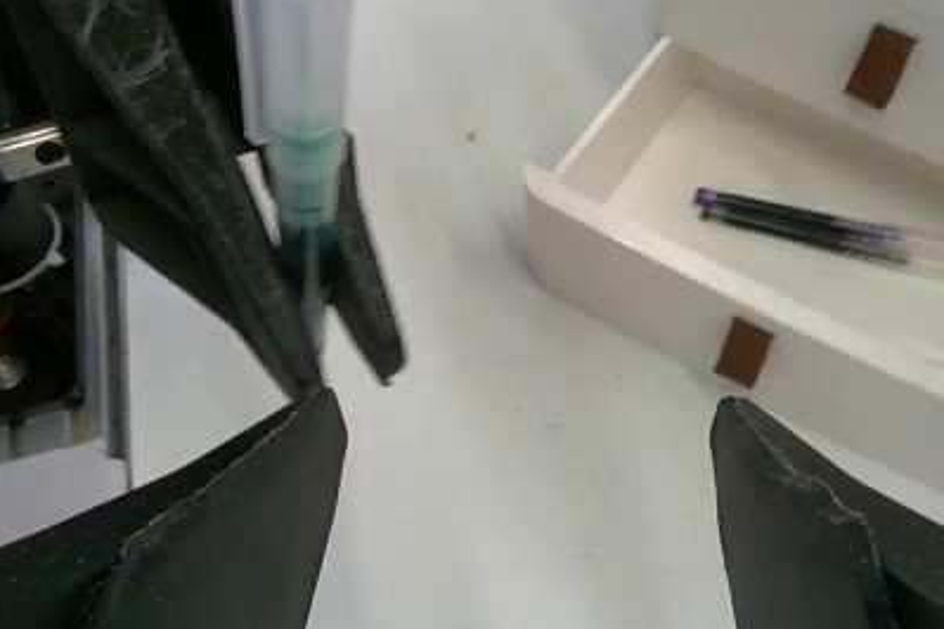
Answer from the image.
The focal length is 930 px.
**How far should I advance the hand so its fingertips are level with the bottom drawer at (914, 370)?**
147 millimeters

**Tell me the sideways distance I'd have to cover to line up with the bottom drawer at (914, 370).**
153 millimeters to the right

